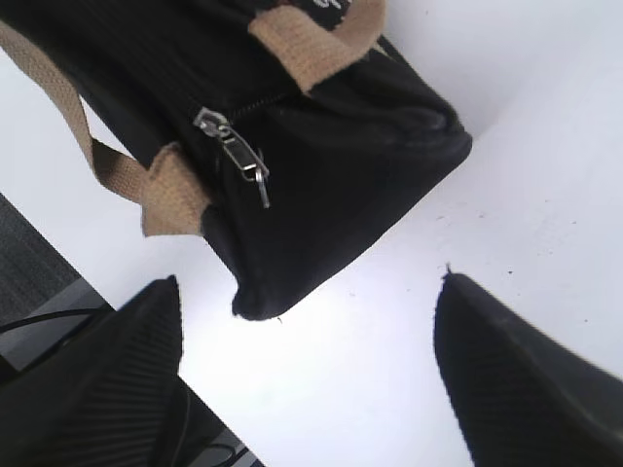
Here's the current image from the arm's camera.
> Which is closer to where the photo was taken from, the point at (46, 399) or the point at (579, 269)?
The point at (46, 399), I think.
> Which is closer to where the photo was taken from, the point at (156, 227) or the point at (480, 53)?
The point at (156, 227), I think.
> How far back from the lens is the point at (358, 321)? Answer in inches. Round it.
Estimated at 14 inches.
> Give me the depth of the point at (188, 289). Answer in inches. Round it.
14 inches from the camera.
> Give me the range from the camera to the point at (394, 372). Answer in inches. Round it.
Estimated at 14 inches.
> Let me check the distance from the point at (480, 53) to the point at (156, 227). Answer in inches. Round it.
Approximately 9 inches.
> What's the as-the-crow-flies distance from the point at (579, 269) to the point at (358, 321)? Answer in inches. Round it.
About 6 inches apart.
